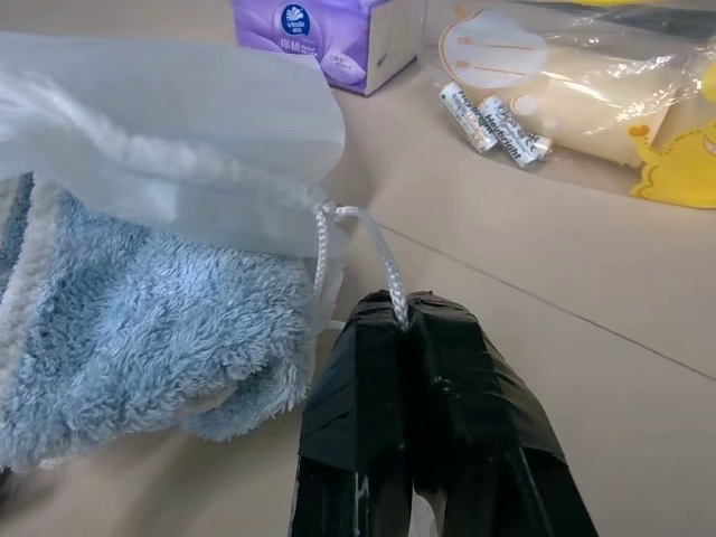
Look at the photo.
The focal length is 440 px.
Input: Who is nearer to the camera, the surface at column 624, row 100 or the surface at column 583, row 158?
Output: surface at column 624, row 100
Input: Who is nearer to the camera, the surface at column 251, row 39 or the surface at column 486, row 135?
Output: surface at column 486, row 135
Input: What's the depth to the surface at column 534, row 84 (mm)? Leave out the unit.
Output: 242
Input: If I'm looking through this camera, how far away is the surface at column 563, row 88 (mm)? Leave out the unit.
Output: 236
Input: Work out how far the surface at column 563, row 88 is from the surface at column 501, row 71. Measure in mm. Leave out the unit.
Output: 35
